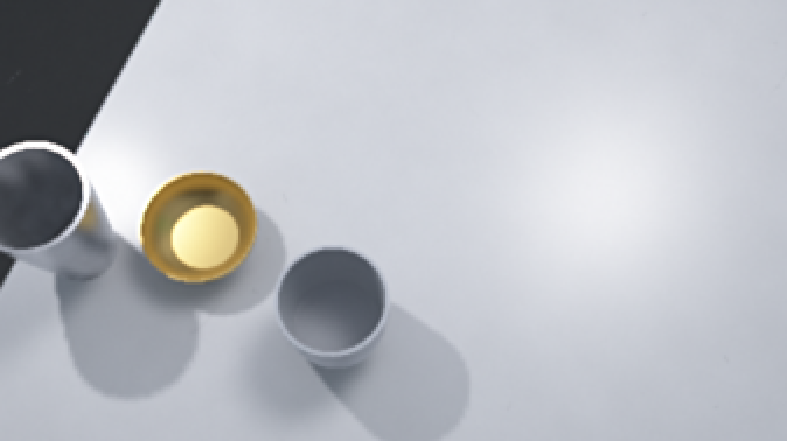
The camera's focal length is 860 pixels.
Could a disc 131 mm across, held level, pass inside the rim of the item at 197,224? No.
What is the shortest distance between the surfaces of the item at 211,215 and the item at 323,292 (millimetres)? 40
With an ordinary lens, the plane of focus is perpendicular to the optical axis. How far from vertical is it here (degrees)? 70
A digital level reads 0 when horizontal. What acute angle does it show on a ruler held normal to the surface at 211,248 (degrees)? 90
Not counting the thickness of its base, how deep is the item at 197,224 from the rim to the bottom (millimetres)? 26
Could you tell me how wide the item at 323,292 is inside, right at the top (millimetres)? 70
